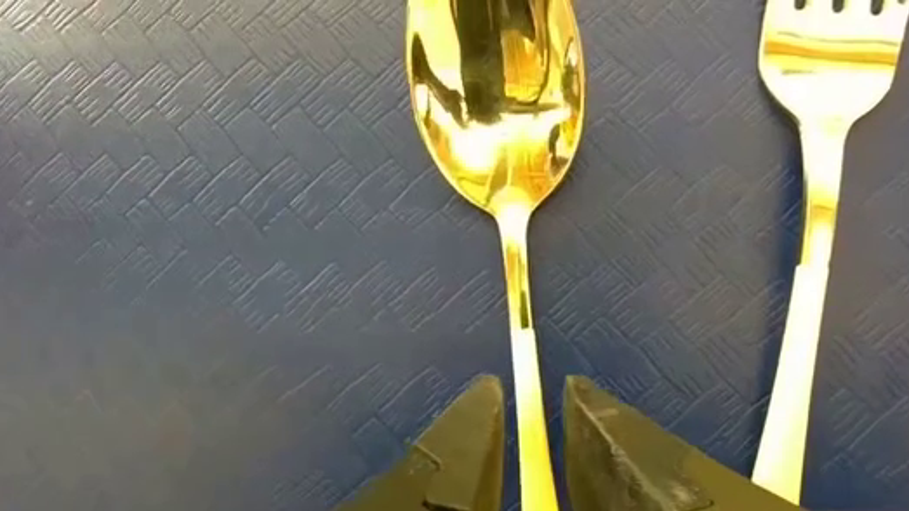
Seen from the reverse side of a transparent slide of this photo, which side of the fork at <831, 46> is the spoon at <490, 49> on: left or right?
[A] left [B] right
=> B
If a box is put right beside the spoon at <490, 49> on its right-hand side in the picture, is it horizontally closer to the fork at <831, 46> than the spoon at <490, 49> is?
[A] no [B] yes
=> B
